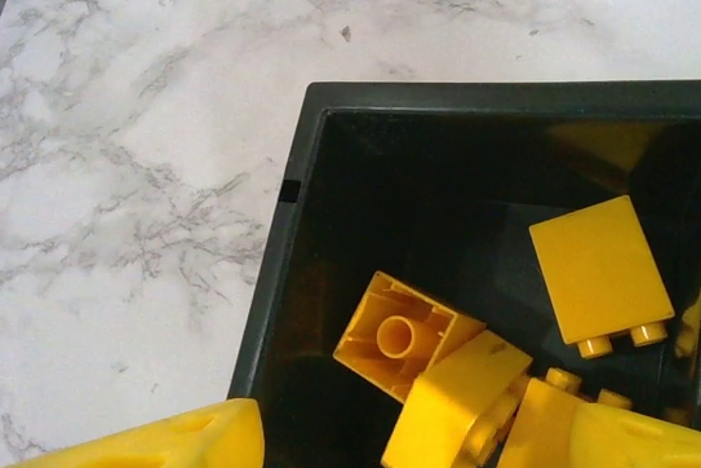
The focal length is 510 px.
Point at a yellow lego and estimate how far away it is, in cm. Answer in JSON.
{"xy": [607, 291], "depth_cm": 14.8}
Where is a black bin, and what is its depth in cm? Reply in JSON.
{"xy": [417, 182], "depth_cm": 19.5}
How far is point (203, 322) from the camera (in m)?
0.248
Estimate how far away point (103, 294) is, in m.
0.279
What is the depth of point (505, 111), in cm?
12.8
